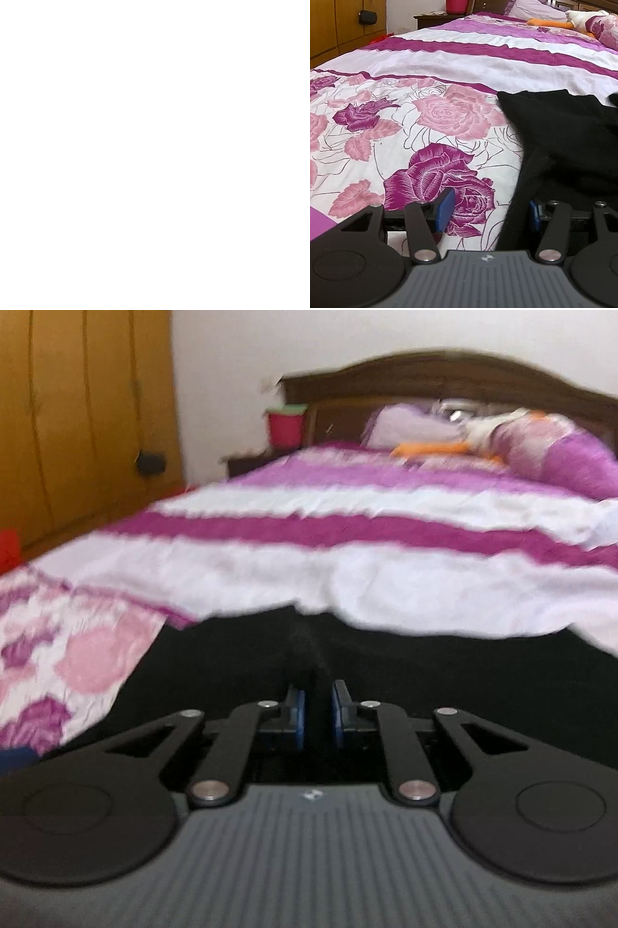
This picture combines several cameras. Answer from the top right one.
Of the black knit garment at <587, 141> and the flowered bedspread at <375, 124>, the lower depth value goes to the black knit garment.
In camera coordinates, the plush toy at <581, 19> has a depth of 106.5 centimeters.
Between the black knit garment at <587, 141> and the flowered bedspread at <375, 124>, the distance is 23.7 centimeters.
